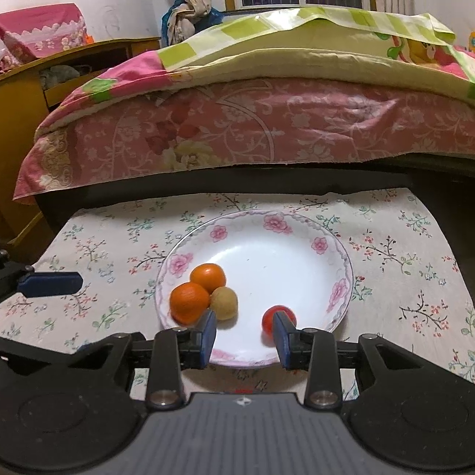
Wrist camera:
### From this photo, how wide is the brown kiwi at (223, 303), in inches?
about 1.0 in

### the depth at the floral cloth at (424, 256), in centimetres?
about 25.9 cm

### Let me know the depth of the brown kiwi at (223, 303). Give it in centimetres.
about 22.8 cm

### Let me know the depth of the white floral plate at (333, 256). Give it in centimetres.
about 25.1 cm

